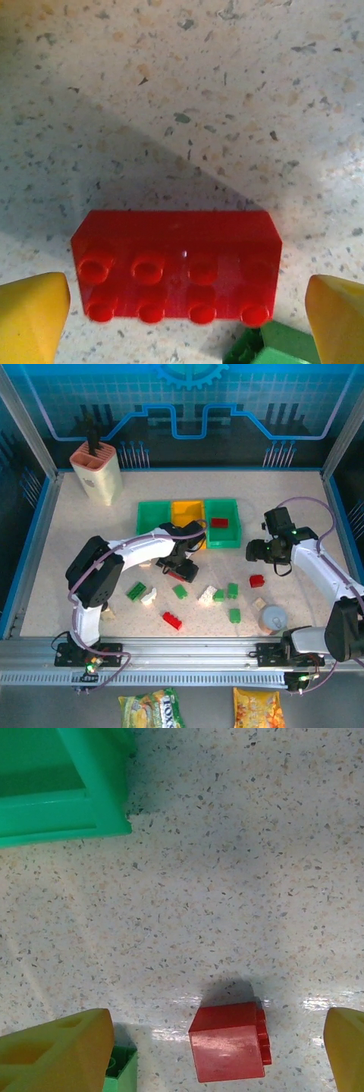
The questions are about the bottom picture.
Distance between end-effector fingertips and the small red lego at (228, 1043) (mm)? Answer in a sentence.

The small red lego at (228, 1043) lies roughly 80 millimetres from the fingertips.

